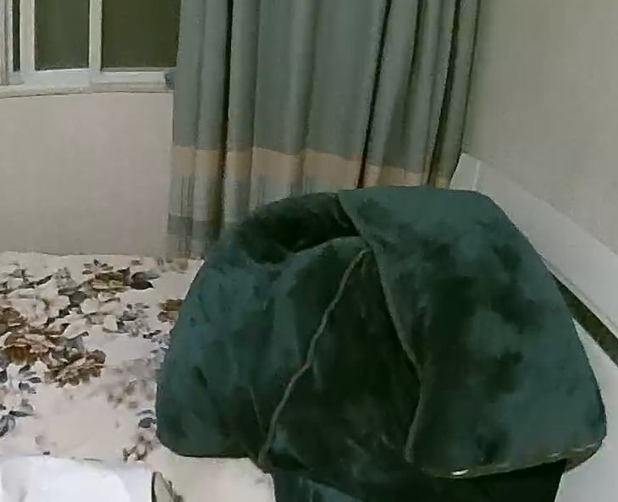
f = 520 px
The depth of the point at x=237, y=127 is 5.6 ft.
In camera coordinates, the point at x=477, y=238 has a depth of 3.8 ft.
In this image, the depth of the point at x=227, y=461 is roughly 3.2 ft.
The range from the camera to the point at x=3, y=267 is 5.0 ft.
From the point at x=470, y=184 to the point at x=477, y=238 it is 1.4 ft.
